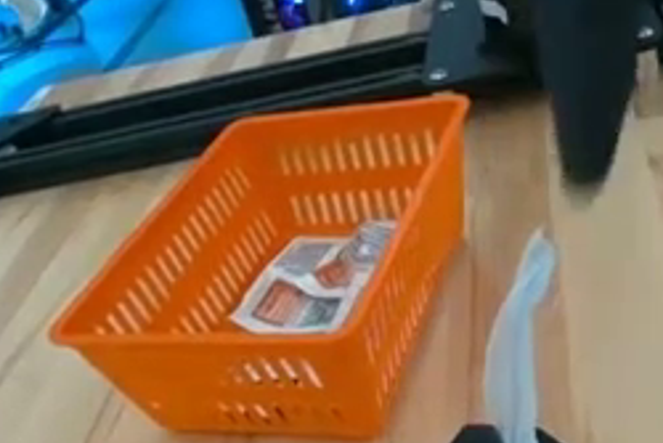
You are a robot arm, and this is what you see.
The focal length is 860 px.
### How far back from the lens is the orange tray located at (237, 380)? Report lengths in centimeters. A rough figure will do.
approx. 29 centimeters

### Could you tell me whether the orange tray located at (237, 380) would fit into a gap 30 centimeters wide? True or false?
true

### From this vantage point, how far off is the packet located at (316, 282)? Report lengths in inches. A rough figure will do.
approx. 14 inches

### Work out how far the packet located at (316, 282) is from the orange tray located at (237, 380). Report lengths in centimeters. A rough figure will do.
approx. 9 centimeters

